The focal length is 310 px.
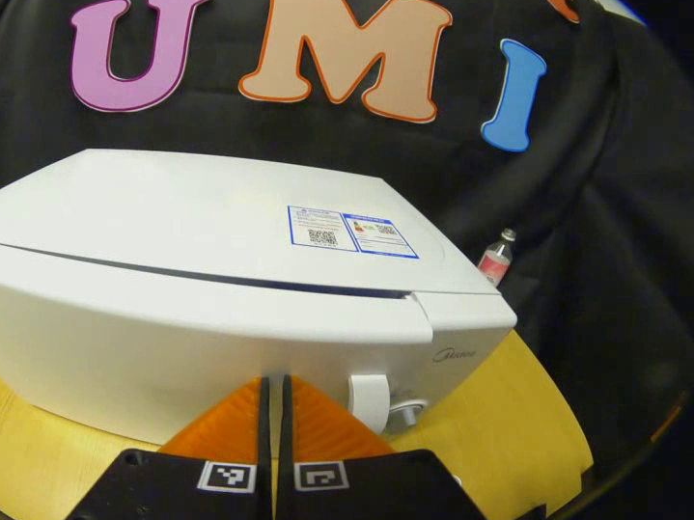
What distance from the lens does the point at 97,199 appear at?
15.7 centimetres

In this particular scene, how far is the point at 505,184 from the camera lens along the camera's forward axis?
0.591m

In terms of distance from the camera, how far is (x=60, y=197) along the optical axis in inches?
5.69

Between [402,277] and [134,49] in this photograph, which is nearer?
[402,277]

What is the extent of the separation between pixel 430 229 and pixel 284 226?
12.4 centimetres

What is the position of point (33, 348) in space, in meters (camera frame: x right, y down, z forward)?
(-0.174, 0.064, 0.100)

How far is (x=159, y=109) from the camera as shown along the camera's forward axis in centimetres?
40.0

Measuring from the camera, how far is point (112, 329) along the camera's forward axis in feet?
0.328

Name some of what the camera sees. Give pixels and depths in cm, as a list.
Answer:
- white microwave (200,281): 12.3 cm
- bottle (495,258): 54.2 cm

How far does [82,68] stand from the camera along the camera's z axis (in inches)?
11.94

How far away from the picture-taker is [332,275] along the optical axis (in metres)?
0.155

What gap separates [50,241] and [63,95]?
0.566 meters

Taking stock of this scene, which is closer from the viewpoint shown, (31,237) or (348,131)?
(31,237)

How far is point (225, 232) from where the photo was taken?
0.537 ft

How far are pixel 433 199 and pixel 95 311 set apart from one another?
0.589 m

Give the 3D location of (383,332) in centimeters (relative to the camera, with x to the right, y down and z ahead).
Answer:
(1.7, 3.6, 13.2)

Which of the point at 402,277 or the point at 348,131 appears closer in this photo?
the point at 402,277

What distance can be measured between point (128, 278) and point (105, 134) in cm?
53.1
